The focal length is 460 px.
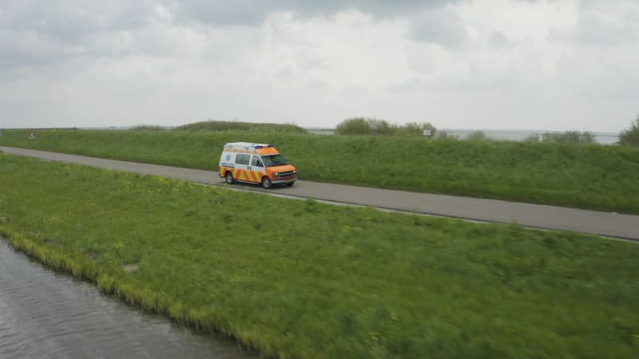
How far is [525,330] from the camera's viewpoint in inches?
278

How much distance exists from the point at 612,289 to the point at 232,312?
7.13 metres

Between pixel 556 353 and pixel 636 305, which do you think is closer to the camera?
pixel 556 353

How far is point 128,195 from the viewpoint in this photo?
1928 centimetres

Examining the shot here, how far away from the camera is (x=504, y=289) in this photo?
896 cm

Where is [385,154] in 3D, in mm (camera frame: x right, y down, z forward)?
(3944, -1506, 27672)

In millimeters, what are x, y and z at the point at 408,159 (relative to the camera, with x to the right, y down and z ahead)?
(5051, -1110, 26219)

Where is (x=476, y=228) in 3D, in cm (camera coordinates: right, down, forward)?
(423, 132, 1245)

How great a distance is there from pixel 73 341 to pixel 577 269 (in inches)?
389

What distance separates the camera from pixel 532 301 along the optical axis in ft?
27.6

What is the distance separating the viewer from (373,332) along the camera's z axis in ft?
24.0

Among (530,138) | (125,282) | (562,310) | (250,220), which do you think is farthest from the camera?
(530,138)

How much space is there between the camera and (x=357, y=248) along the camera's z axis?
1162 centimetres

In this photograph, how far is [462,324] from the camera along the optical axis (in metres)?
7.33

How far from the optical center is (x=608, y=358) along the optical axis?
6.23 metres

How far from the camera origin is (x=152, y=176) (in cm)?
2400

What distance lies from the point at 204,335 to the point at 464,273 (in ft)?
17.9

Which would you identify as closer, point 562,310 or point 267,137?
point 562,310

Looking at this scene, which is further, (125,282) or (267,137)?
(267,137)

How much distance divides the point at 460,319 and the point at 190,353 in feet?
14.6

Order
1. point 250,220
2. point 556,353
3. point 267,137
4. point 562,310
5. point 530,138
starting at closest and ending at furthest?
point 556,353 → point 562,310 → point 250,220 → point 530,138 → point 267,137

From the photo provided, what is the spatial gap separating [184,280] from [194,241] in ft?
9.30

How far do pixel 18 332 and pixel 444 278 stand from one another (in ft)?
27.0
